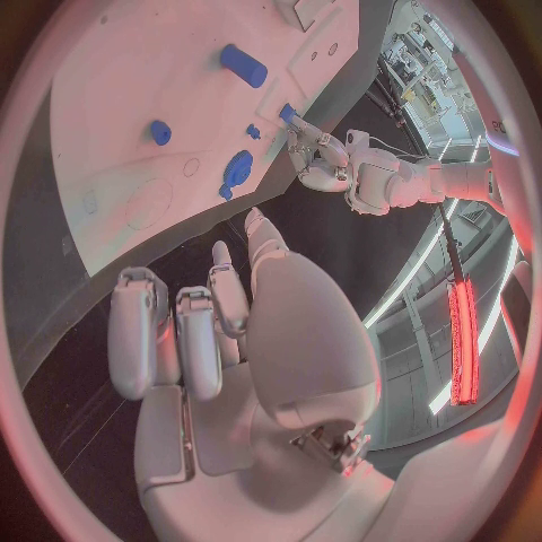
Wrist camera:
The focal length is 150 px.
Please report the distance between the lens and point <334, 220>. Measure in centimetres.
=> roughly 97.8 centimeters
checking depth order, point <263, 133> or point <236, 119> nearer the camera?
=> point <236, 119>
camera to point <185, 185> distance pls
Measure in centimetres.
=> roughly 17.9 centimeters
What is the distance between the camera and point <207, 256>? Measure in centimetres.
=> roughly 85.2 centimeters
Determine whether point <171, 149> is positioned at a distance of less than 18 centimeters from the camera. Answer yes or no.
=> yes
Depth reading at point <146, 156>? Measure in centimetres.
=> roughly 9.3 centimeters
